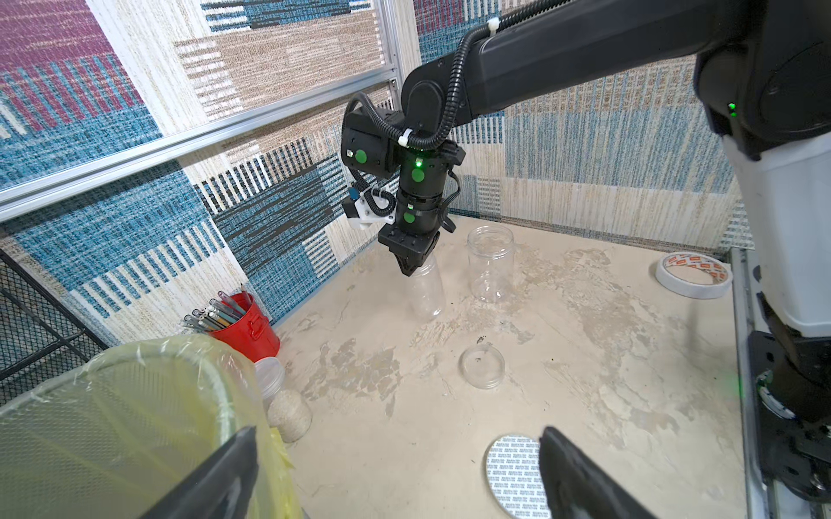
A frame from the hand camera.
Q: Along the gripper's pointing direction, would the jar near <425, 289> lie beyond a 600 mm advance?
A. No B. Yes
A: A. No
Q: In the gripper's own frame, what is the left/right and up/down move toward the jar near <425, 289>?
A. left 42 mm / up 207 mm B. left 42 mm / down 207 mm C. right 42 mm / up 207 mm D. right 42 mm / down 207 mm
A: D. right 42 mm / down 207 mm
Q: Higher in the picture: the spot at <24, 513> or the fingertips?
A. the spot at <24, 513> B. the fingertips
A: B. the fingertips
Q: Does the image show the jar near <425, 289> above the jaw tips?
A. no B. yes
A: B. yes
